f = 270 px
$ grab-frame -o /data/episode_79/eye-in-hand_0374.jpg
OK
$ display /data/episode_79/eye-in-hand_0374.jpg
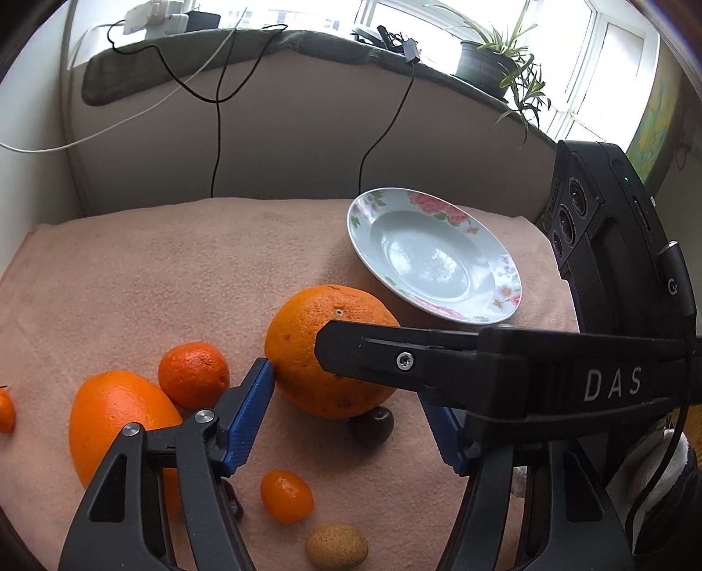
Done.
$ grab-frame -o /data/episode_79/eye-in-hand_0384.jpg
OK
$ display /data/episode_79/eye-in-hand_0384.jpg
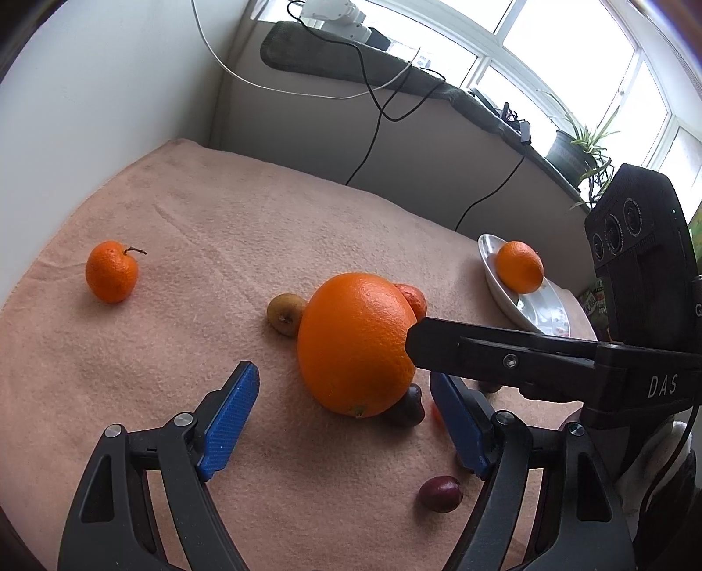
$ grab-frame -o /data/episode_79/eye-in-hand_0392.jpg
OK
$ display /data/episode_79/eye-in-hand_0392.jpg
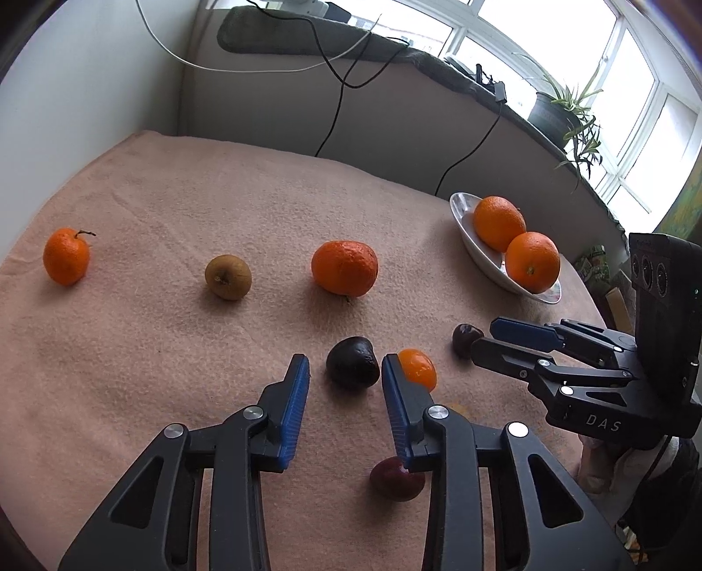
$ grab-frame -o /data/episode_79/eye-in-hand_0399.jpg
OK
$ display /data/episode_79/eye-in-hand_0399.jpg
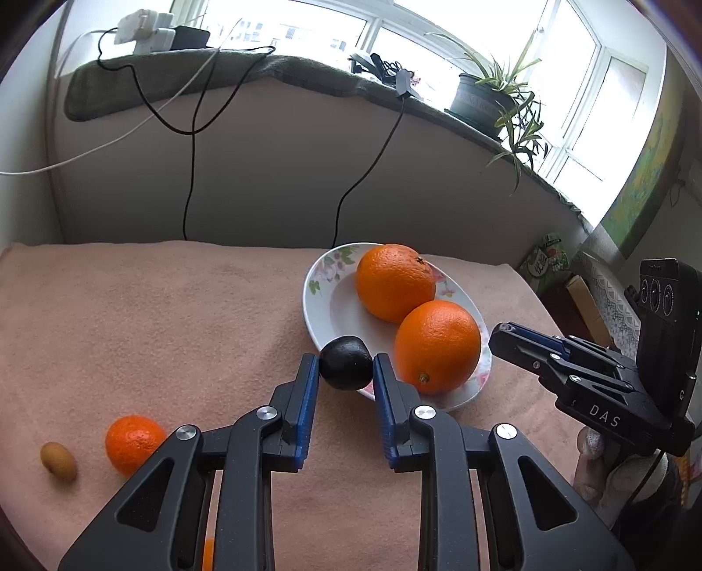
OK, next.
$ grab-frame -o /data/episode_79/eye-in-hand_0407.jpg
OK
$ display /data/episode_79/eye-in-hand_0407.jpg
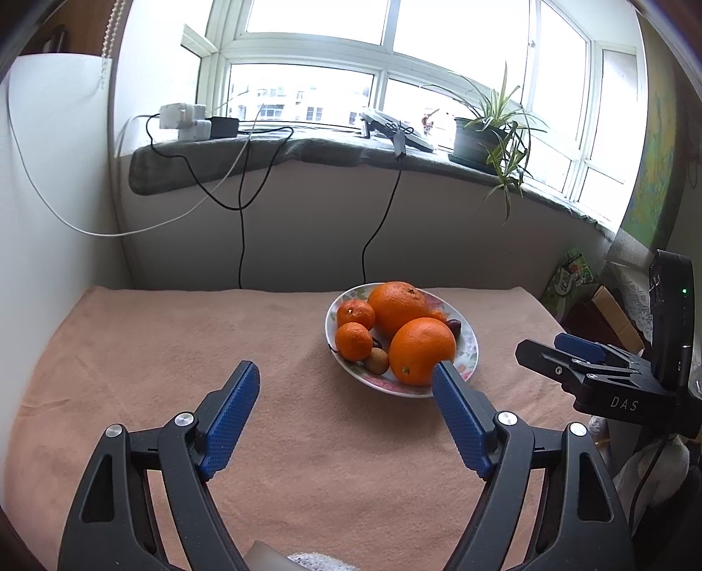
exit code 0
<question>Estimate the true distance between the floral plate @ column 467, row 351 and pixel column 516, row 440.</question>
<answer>Approx. 245 mm.</answer>
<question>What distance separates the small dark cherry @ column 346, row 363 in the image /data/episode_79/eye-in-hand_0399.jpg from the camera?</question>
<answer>Approx. 111 mm.</answer>
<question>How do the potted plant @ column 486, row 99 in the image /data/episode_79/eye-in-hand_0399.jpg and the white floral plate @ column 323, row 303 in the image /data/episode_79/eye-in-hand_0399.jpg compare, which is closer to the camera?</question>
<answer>The white floral plate.</answer>
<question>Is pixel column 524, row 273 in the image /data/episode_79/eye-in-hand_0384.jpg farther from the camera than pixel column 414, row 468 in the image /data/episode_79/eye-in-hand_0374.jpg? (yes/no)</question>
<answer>Yes.</answer>
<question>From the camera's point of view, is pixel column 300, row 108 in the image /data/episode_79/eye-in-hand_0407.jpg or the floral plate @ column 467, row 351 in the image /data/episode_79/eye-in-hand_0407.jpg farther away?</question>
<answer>Pixel column 300, row 108 in the image /data/episode_79/eye-in-hand_0407.jpg.</answer>
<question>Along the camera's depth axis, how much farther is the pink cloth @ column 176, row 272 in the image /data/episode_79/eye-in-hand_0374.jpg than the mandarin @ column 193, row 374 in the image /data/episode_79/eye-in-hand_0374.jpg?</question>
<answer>Approx. 67 mm.</answer>
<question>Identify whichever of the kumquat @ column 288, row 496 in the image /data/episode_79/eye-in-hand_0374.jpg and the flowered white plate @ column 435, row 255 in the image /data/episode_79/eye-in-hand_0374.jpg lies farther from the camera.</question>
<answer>The flowered white plate.</answer>
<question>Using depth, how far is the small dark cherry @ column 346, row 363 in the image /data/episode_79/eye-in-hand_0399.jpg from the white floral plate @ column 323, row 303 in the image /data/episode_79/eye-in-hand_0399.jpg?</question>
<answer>Approx. 104 mm.</answer>
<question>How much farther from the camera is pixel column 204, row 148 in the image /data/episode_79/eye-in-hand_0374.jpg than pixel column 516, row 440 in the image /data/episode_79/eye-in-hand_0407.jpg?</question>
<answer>246 mm.</answer>
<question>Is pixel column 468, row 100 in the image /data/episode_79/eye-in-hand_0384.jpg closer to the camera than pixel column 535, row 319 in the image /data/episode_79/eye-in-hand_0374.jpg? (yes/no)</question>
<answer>No.</answer>
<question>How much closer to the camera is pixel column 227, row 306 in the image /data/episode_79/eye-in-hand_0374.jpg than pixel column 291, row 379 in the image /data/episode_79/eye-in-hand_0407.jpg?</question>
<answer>82 mm.</answer>
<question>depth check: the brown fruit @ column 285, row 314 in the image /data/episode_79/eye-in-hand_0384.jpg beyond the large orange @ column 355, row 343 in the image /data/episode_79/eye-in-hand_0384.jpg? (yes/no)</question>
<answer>Yes.</answer>
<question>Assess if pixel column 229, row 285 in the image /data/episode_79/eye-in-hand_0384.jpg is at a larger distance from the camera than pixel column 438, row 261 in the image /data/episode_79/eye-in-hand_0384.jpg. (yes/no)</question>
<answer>No.</answer>
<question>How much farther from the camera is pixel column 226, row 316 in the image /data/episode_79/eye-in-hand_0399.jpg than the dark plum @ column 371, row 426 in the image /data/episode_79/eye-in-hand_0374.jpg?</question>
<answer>68 mm.</answer>
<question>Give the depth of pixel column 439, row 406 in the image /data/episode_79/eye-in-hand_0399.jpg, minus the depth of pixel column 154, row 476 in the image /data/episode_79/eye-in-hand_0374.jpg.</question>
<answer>115 mm.</answer>
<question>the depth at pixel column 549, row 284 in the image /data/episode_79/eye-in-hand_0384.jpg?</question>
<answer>Approx. 326 mm.</answer>
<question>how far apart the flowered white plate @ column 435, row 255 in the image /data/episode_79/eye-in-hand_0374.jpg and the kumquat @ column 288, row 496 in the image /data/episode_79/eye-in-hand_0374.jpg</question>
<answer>Approx. 240 mm.</answer>
